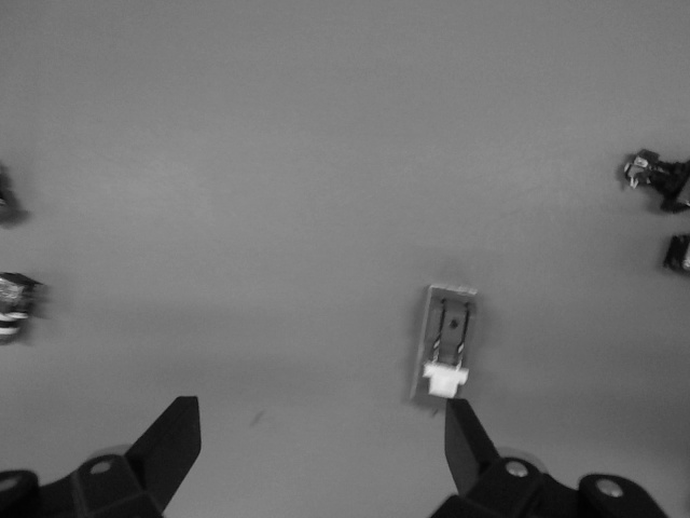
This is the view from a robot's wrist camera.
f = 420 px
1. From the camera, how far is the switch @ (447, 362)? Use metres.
The estimated depth of the switch @ (447, 362) from the camera is 0.390 m.
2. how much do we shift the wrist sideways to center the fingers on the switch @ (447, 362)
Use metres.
Compared with the fingertips, the switch @ (447, 362) sits off to the side by 0.103 m right.
